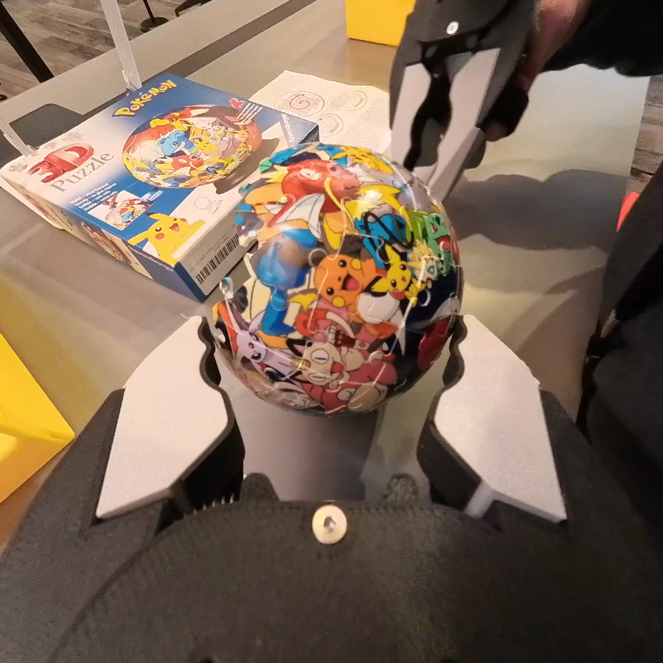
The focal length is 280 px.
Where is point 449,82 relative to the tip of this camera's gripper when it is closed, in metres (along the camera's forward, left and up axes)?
(0.070, -0.090, 0.181)

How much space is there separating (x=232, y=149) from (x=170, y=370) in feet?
0.767

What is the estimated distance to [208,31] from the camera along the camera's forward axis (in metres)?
0.485

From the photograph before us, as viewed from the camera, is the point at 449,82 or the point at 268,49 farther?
the point at 268,49

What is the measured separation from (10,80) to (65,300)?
10.677ft

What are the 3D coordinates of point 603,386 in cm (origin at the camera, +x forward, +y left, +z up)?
(17.1, -16.7, -3.4)

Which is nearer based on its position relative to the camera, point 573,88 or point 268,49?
point 573,88

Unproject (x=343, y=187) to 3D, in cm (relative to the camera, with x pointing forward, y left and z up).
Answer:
(9.1, -0.4, 4.7)

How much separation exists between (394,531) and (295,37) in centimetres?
67.3

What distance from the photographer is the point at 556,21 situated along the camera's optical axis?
0.179 meters

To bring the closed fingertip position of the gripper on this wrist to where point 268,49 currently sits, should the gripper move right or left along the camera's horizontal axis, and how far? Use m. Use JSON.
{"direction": "left", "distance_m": 0.101}

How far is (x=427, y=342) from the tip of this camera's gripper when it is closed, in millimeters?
55

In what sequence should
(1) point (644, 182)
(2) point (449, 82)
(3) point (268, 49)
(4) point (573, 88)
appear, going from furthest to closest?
1. (1) point (644, 182)
2. (3) point (268, 49)
3. (4) point (573, 88)
4. (2) point (449, 82)

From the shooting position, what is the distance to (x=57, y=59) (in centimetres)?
210.6

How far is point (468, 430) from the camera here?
0.228 feet

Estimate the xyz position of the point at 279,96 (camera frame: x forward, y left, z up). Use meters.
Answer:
(0.376, 0.070, 0.318)

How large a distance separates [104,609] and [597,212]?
1.283 ft

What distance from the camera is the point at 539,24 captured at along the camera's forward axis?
17.8 cm

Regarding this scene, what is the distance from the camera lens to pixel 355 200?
9.0 cm

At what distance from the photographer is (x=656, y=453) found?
0.447ft

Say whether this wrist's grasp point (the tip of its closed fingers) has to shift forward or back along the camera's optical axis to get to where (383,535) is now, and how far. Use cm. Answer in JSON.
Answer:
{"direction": "back", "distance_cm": 9.5}

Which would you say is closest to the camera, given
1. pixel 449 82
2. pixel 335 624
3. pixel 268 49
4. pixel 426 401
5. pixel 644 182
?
pixel 335 624

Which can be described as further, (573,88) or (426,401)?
(573,88)

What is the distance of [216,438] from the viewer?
2.67 inches

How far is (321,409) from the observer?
0.112m

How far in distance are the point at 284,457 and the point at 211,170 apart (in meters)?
0.230

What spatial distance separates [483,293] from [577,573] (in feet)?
0.688
